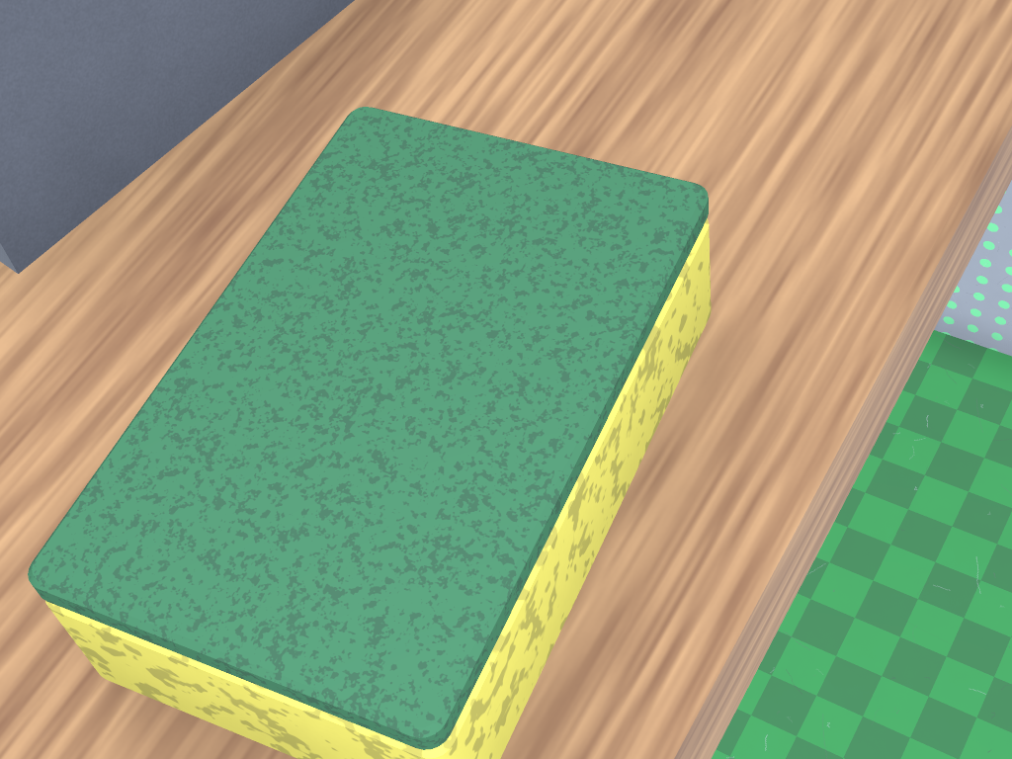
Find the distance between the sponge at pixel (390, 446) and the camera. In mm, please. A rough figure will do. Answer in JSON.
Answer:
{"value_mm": 234}
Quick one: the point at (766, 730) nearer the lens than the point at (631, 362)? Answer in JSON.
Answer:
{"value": false}
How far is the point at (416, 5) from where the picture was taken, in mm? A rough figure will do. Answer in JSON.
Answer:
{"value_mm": 352}
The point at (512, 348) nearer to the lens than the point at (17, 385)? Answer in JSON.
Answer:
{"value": true}
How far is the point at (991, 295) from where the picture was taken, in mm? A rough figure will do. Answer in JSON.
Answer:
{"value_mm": 1321}
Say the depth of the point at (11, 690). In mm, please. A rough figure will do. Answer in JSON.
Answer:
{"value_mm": 255}
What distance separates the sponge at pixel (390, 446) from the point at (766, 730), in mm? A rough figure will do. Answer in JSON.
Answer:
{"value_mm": 1007}
